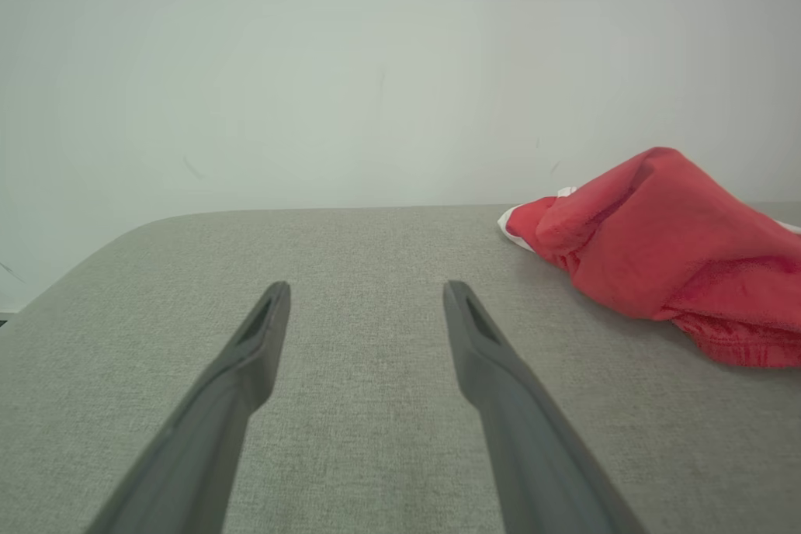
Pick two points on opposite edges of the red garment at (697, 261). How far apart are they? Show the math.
Real span: about 7.4 cm
Edge pixels: (669, 320), (731, 195)
Span in the image = sqrt((731 - 669)^2 + (320 - 195)^2) = 140 px
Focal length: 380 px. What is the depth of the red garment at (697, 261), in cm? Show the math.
Distance from the camera = focal length * real span / span in the image = 380 * 7.4 / 140 = 20.1 cm
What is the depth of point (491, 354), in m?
0.085
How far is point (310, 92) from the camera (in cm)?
53.8
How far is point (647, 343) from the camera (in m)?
0.228
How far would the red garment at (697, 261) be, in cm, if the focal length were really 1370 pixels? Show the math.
Distance from the camera = focal length * real span / span in the image = 1370 * 7.4 / 140 = 72.4 cm
